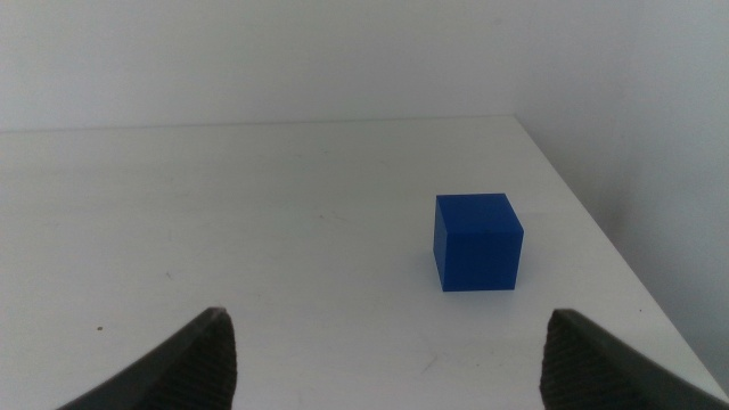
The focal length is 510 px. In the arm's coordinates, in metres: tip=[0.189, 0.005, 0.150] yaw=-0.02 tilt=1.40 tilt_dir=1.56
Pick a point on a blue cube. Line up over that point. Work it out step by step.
Blue cube: at (480, 231)
Going straight down, the gripper lands: below the image
Offset right in the image ~ 0.068 m
Offset up in the image ~ 0.199 m
Image right, in the arm's axes = (cos(yaw), sin(yaw)) = (cos(-0.02), sin(-0.02)) = (1.000, -0.020)
Image up, in the arm's axes = (-sin(yaw), cos(yaw)) = (0.020, 1.000)
Move = offset right * image right + offset up * image up = 0.068 * (1.000, -0.020) + 0.199 * (0.020, 1.000) = (0.072, 0.198) m
Target = tip + move = (0.189, 0.005) + (0.072, 0.198) = (0.261, 0.203) m
Distance to move = sqrt(0.072**2 + 0.198**2) = 0.211 m
Lined up to begin with (within 0.02 m)? 0.211 >= 0.02, so no
